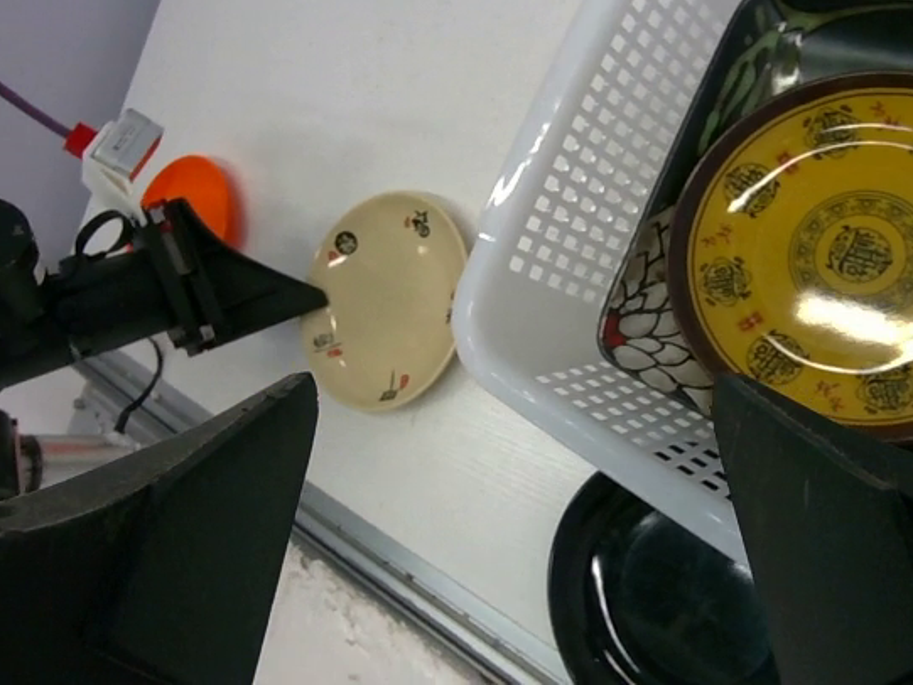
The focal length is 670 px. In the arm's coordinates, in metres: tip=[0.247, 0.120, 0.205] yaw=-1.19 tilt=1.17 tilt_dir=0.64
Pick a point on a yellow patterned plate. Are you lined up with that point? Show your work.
Yellow patterned plate: at (858, 255)
Where the gripper would land, going straight down: (695, 419)
Error right in the image ≈ 0.066 m
Error up in the image ≈ 0.064 m
Image right, in the arm's axes = (cos(yaw), sin(yaw)) = (cos(-1.19), sin(-1.19)) = (0.372, -0.928)
Image up, in the arm's axes = (-sin(yaw), cos(yaw)) = (0.928, 0.372)
Move = error right × image right + error up × image up = 0.066 × (0.372, -0.928) + 0.064 × (0.928, 0.372) = (0.084, -0.037) m
New position = tip + move = (0.247, 0.120) + (0.084, -0.037) = (0.331, 0.083) m
Length of the move = √(0.084² + (-0.037)²) = 0.092 m
Lined up (within 0.02 m)? 0.092 ≥ 0.02, so no
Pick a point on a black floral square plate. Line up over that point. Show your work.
Black floral square plate: at (647, 331)
Where the gripper would land, going straight down: (695, 419)
Error right in the image ≈ -0.023 m
Error up in the image ≈ 0.040 m
Image right, in the arm's axes = (cos(yaw), sin(yaw)) = (cos(-1.19), sin(-1.19)) = (0.372, -0.928)
Image up, in the arm's axes = (-sin(yaw), cos(yaw)) = (0.928, 0.372)
Move = error right × image right + error up × image up = -0.023 × (0.372, -0.928) + 0.040 × (0.928, 0.372) = (0.029, 0.036) m
New position = tip + move = (0.247, 0.120) + (0.029, 0.036) = (0.276, 0.156) m
Length of the move = √(0.029² + 0.036²) = 0.046 m
Already lined up (within 0.02 m)? 0.046 ≥ 0.02, so no
